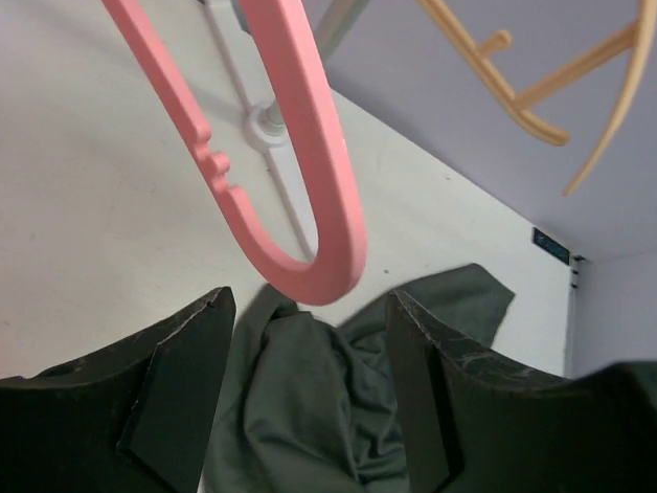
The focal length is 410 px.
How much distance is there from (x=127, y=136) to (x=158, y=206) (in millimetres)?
84

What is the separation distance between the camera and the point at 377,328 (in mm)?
527

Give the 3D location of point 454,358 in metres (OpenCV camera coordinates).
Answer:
(0.026, 0.023, 0.083)

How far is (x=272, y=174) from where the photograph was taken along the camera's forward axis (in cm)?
51.6

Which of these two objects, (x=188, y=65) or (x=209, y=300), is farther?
(x=188, y=65)

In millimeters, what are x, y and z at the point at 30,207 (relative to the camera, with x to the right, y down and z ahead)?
(-287, -37, 388)

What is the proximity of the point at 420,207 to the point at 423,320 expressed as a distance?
530 millimetres

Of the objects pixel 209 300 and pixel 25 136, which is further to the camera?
pixel 25 136

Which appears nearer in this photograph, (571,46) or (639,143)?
(571,46)

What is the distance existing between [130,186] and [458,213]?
18.74 inches

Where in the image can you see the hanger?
(310, 155)

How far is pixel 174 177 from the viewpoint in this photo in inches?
18.09

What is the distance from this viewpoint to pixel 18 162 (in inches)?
15.39

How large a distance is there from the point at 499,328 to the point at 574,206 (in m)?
0.241

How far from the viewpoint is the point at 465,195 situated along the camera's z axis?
0.674 metres

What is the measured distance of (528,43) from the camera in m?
0.456

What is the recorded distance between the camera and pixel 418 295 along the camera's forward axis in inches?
22.70

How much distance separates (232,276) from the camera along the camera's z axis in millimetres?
466
